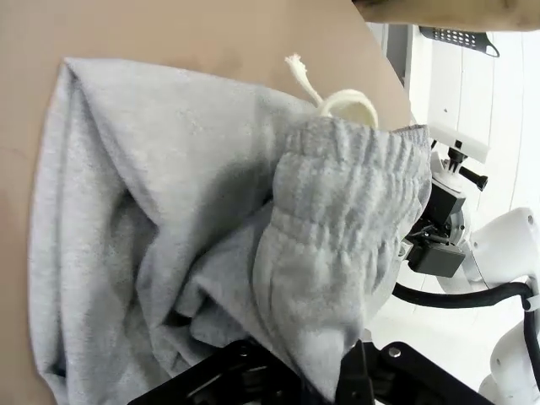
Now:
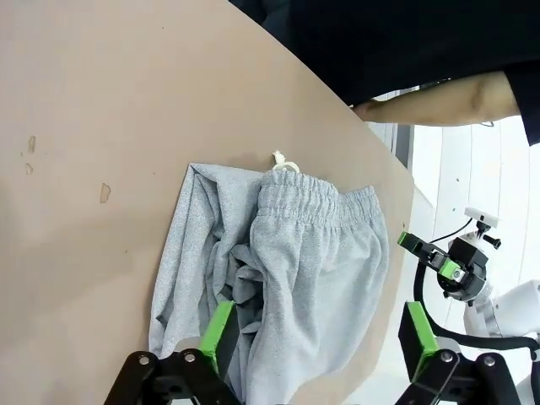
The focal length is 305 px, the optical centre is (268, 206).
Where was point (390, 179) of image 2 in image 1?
[391, 100]
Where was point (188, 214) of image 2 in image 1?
[64, 172]
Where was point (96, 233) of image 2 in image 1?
out of view
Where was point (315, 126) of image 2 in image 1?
[310, 12]
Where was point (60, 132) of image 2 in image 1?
out of view
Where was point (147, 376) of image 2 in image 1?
on the gripper
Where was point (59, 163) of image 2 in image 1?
out of view
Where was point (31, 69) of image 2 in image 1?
out of view
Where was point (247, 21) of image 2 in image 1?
out of view
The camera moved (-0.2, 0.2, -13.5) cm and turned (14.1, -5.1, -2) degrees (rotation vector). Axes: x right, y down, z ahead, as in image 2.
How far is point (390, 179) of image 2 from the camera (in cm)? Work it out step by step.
Same point in image 1: (391, 100)
Lens distortion: too large to triangulate
Depth: about 61.7 cm
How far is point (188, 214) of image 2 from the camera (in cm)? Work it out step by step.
Same point in image 1: (64, 172)
Lens distortion: too large to triangulate
Depth: about 23.5 cm
